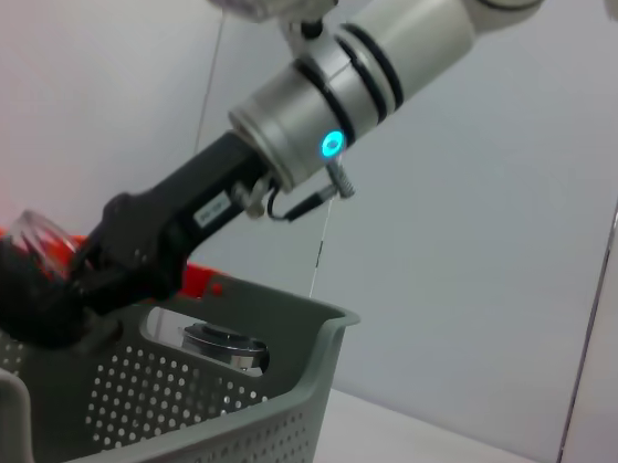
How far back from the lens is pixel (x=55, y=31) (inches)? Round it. About 20 inches
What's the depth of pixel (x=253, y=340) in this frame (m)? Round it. About 0.65 meters
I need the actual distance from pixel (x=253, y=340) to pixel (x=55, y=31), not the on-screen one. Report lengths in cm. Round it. About 33 centimeters
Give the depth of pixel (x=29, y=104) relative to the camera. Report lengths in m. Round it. About 0.49 meters
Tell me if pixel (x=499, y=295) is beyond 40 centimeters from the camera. Yes
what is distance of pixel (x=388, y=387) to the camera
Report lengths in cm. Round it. About 98 centimeters
